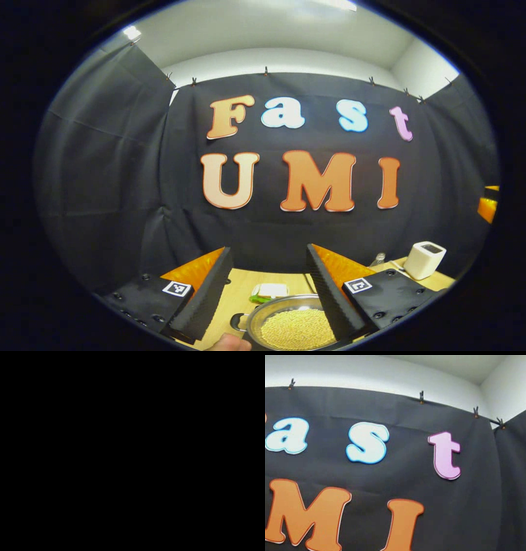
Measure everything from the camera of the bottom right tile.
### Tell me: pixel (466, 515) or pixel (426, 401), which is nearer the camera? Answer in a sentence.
I'd say pixel (466, 515).

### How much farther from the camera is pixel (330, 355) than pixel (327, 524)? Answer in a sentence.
Depth difference is 130.3 centimeters.

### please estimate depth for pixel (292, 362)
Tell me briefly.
Looks like 174.0 centimeters.

